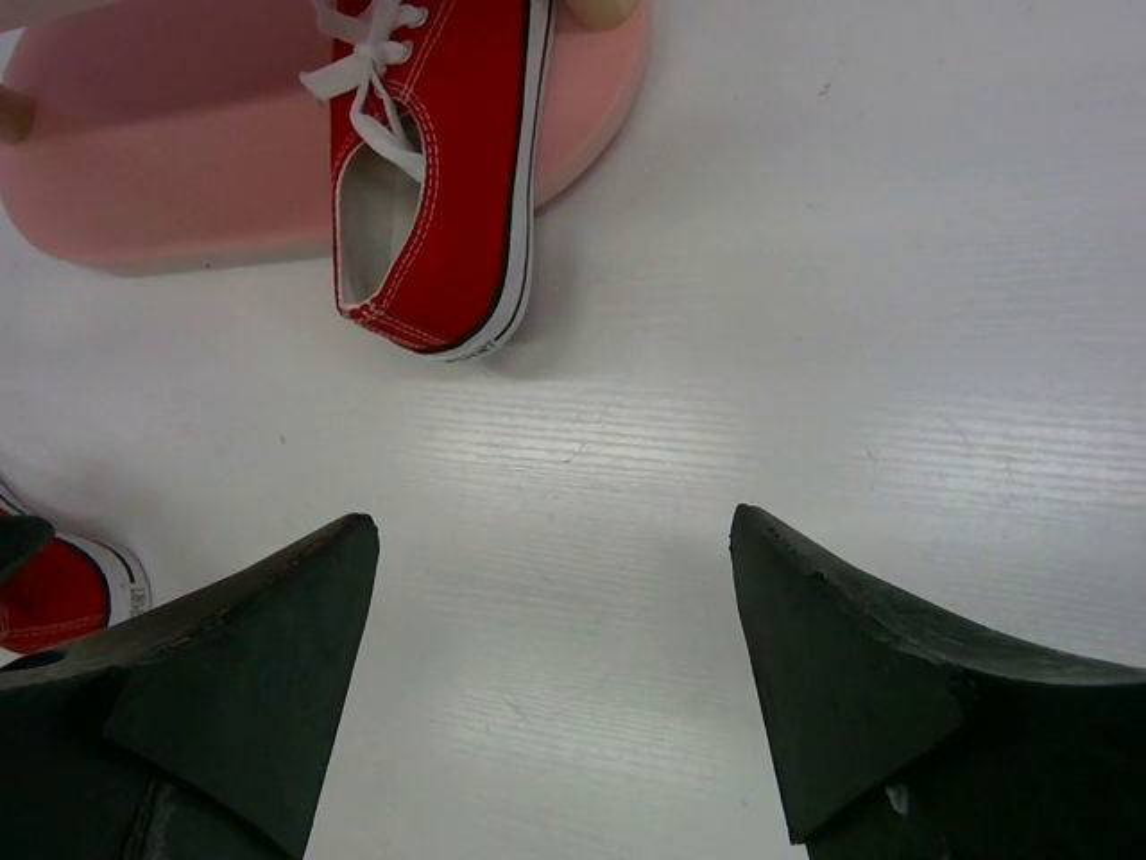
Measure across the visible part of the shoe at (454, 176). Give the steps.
Real size ≈ 7.8 cm
Edge pixels: (331, 166), (533, 183)
Apparent size = √((533 - 331)² + (183 - 166)²) = 203 px
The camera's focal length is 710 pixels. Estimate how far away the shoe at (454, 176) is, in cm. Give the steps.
Depth = focal length · real size / apparent size = 710 · 7.8 / 203 = 27.3 cm
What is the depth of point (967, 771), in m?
0.061
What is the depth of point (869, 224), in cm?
28.2
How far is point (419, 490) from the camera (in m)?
0.336
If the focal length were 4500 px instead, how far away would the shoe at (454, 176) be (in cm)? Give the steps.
Depth = focal length · real size / apparent size = 4500 · 7.8 / 203 = 172.9 cm
